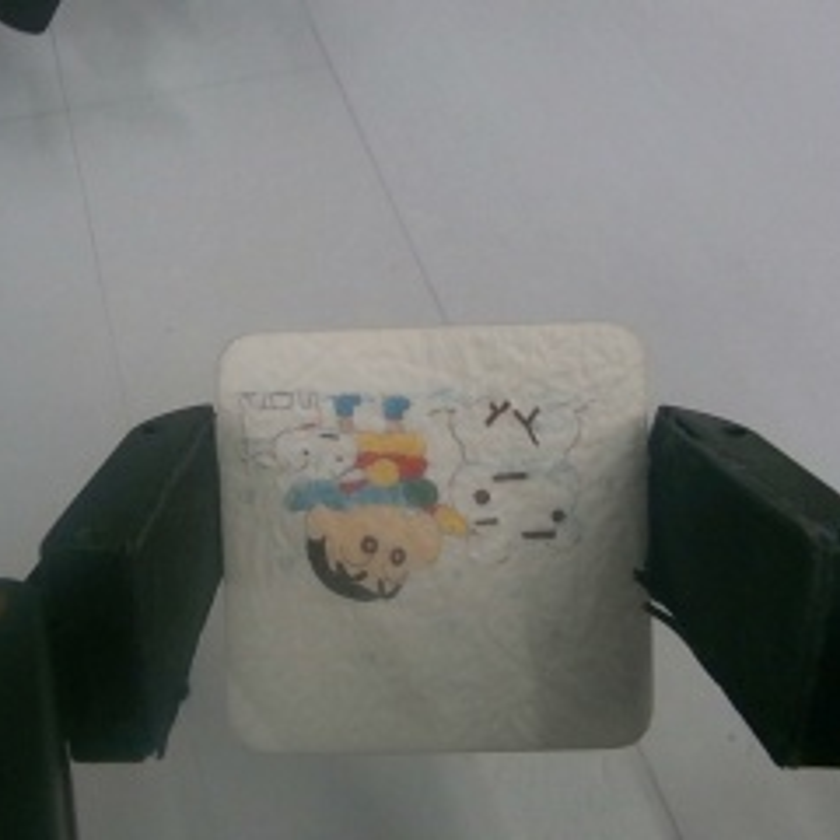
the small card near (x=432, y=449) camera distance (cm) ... 8.7
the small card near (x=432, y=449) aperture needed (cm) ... 4.8
